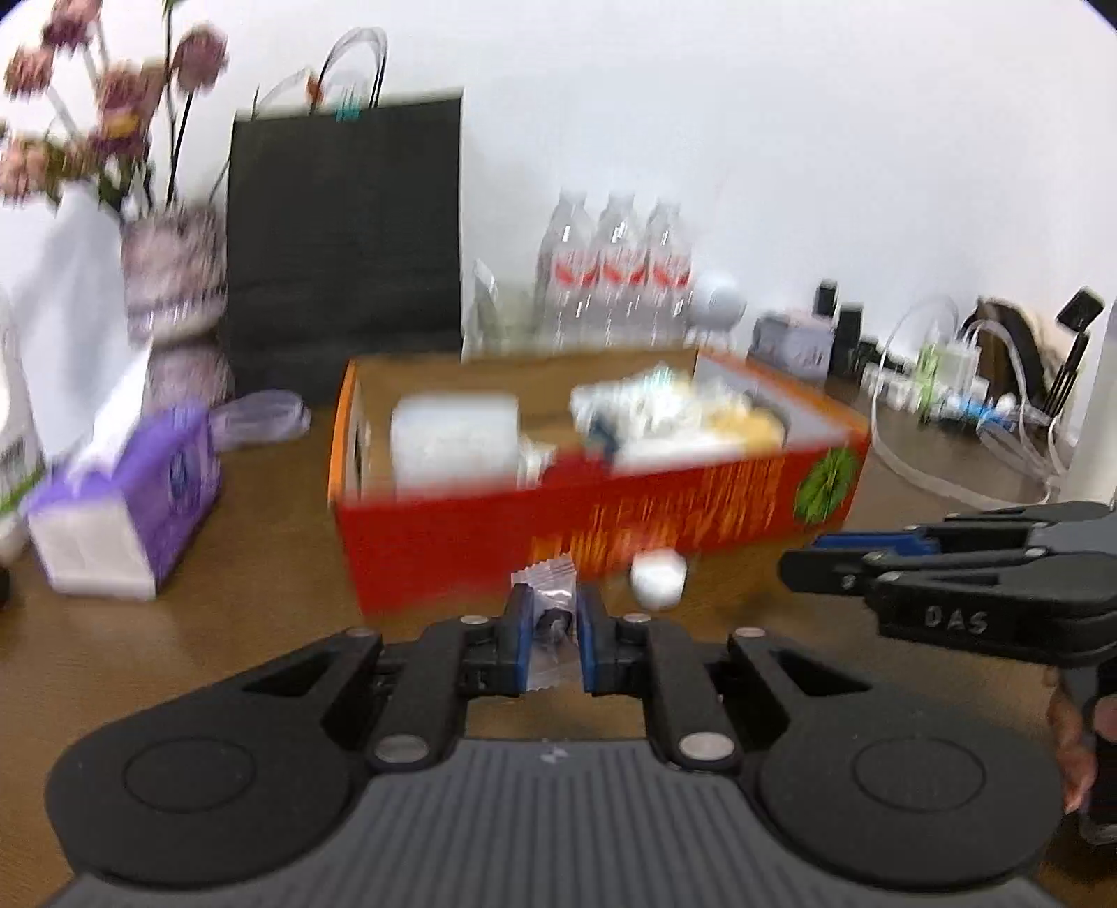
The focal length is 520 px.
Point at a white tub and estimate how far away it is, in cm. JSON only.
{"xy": [454, 441], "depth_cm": 26.4}
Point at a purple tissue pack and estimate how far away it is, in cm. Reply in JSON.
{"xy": [133, 510], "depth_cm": 22.0}
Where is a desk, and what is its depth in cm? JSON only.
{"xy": [245, 594], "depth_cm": 25.3}
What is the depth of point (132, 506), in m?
0.219
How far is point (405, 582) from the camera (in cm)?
23.8
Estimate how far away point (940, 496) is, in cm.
38.4
